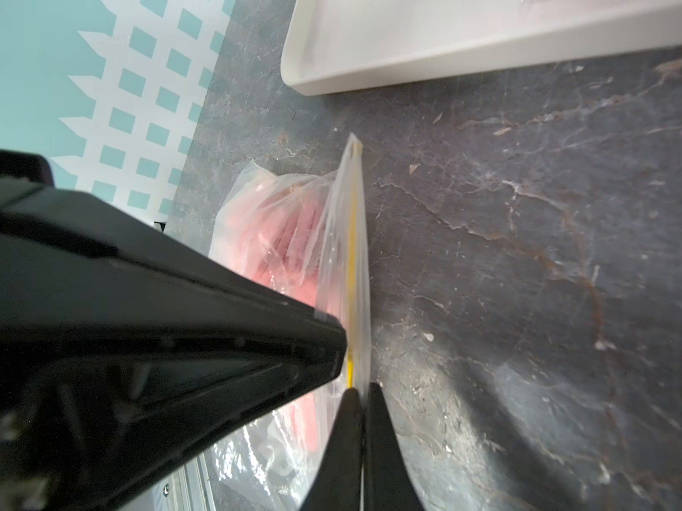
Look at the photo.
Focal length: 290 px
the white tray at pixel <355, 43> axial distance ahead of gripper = 168 mm
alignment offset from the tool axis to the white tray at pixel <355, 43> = Left 4 mm, up 116 mm
